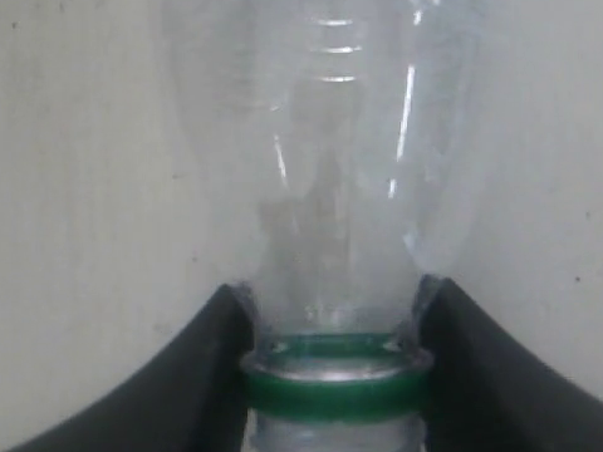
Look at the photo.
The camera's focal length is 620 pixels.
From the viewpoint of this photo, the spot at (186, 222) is 14.6cm away.
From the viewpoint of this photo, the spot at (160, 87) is 15.0cm away.
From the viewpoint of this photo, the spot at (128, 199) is 14.9cm away.
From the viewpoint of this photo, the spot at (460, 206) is 13.4cm away.
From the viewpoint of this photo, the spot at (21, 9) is 15.9cm away.
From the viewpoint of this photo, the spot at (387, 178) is 13.7cm away.
